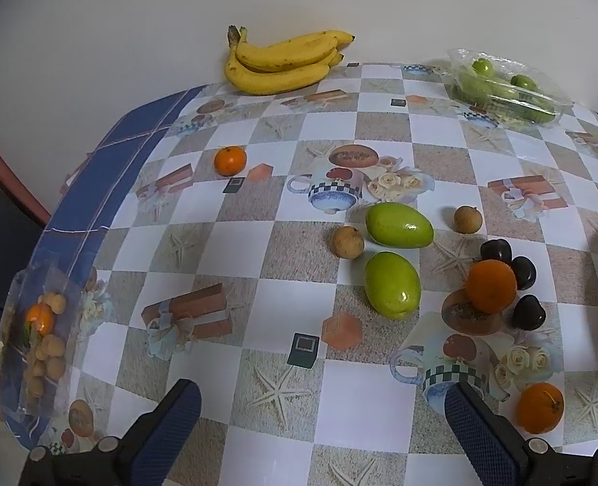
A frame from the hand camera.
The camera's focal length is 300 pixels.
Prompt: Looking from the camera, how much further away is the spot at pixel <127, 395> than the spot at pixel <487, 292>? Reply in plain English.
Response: The spot at pixel <127, 395> is more remote from the camera than the spot at pixel <487, 292> by 39 mm.

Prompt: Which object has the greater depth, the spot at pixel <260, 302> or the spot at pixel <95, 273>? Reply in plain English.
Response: Between the spot at pixel <95, 273> and the spot at pixel <260, 302>, the one that lies farther from the camera is the spot at pixel <95, 273>.

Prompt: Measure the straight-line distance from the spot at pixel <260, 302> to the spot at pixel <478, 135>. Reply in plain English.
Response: The real-world distance between the spot at pixel <260, 302> and the spot at pixel <478, 135> is approximately 322 mm.

